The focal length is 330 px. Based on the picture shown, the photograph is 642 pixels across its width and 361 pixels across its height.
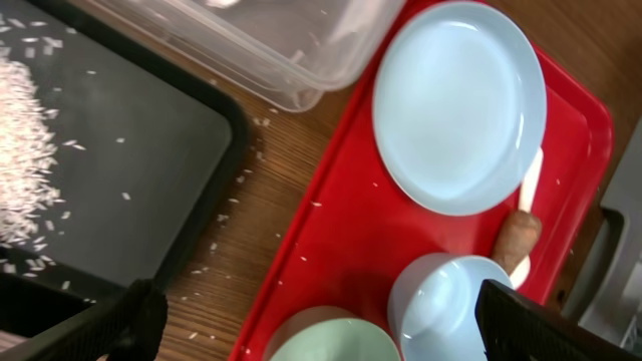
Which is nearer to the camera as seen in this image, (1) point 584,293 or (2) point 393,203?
(2) point 393,203

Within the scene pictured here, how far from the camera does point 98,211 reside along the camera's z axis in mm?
227

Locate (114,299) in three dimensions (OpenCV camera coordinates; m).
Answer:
(-0.049, 0.028, 0.077)

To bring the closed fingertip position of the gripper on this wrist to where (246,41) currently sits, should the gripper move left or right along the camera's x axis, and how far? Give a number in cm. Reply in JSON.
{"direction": "left", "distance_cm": 3.4}

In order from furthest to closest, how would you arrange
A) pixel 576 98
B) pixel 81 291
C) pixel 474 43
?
pixel 576 98 > pixel 474 43 > pixel 81 291

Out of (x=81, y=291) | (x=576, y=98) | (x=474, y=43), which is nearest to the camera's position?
(x=81, y=291)

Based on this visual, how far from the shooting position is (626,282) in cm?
33.4

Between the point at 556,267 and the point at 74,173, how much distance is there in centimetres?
45.9

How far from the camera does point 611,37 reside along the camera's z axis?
35.8 cm

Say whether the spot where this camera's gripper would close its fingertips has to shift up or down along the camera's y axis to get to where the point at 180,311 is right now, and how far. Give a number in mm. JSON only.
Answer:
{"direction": "down", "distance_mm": 67}

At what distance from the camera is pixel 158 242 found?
0.790ft

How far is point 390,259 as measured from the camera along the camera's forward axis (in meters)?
0.303

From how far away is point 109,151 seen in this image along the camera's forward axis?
225mm

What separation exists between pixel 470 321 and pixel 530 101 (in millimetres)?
223

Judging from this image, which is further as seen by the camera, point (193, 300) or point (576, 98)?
point (576, 98)

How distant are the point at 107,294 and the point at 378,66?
0.898 feet

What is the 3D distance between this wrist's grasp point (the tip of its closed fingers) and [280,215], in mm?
177

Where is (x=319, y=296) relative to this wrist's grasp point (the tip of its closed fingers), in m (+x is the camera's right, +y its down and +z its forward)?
(-0.001, 0.067, 0.190)

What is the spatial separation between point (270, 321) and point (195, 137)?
0.531 feet

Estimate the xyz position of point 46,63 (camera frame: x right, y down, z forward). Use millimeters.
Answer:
(-178, -76, 208)

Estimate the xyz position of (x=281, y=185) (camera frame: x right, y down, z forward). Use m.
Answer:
(-0.033, 0.003, 0.266)

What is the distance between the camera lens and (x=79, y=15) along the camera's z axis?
0.672ft

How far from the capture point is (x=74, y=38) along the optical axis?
21.1 cm

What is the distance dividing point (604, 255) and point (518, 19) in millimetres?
280

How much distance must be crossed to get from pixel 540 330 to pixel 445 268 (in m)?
0.256

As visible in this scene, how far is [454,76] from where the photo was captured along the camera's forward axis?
29.6 cm

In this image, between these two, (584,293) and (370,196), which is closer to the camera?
(370,196)
